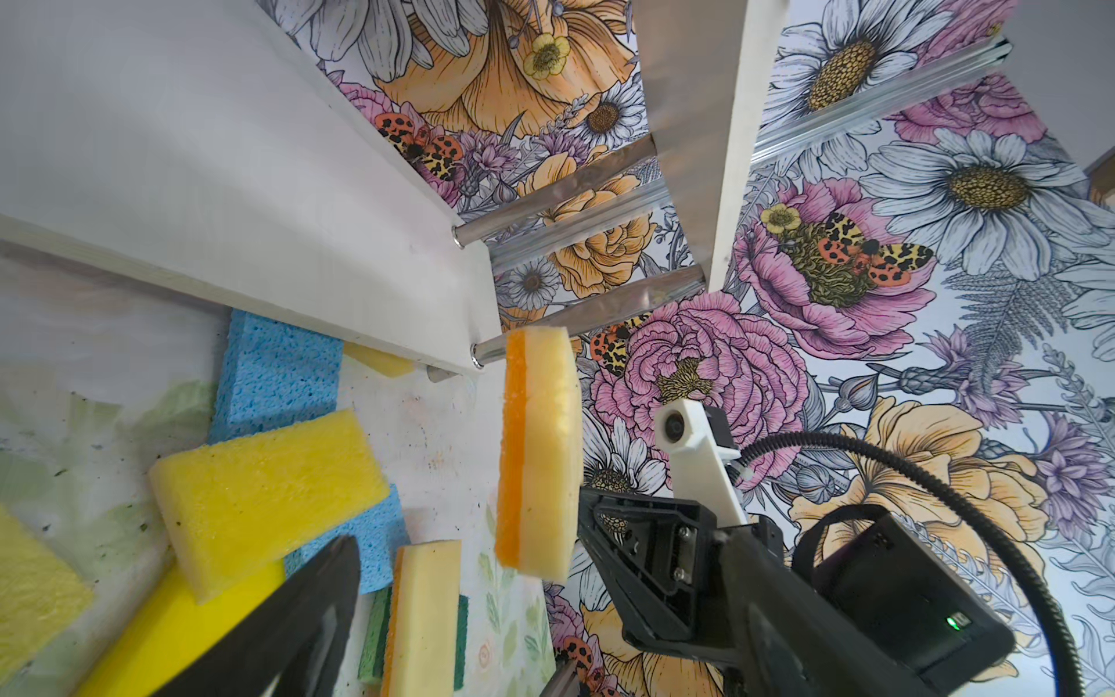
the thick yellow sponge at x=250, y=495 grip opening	0.066 m.
